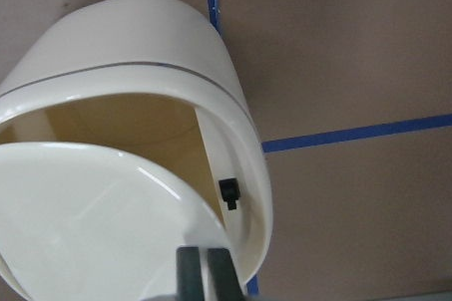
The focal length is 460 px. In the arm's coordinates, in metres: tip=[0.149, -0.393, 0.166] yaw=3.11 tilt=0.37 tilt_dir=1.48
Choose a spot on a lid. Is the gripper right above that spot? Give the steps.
Lid: pixel (85, 221)
Spot straight below the gripper: (192, 83)
Error right in the image ≈ -0.044 m
Error up in the image ≈ 0.009 m (measured parallel to the ground, though from here the point appears below the landing spot)
Image right, in the arm's axes = (cos(yaw), sin(yaw)) = (cos(3.11), sin(3.11)) = (-1.000, 0.032)
Image up, in the arm's axes = (-sin(yaw), cos(yaw)) = (-0.032, -1.000)
Move = error right × image right + error up × image up = -0.044 × (-1.000, 0.032) + 0.009 × (-0.032, -1.000) = (0.044, -0.010) m
Target = tip + move = (0.149, -0.393) + (0.044, -0.010) = (0.193, -0.403) m
Length of the move = √(0.044² + (-0.010)²) = 0.045 m
Lined up (within 0.02 m)? 0.045 ≥ 0.02, so no
